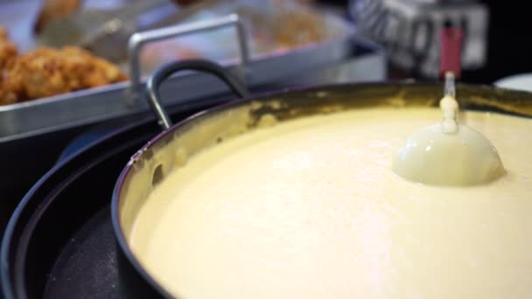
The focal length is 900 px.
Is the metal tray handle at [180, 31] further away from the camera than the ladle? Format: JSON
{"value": true}
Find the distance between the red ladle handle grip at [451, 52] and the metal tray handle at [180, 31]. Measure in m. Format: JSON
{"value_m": 0.328}
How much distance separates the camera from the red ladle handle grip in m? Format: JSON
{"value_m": 0.833}
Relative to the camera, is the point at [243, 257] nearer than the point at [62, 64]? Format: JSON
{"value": true}
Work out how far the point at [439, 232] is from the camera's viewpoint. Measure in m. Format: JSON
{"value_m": 0.672}
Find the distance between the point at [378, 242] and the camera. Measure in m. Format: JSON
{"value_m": 0.660}
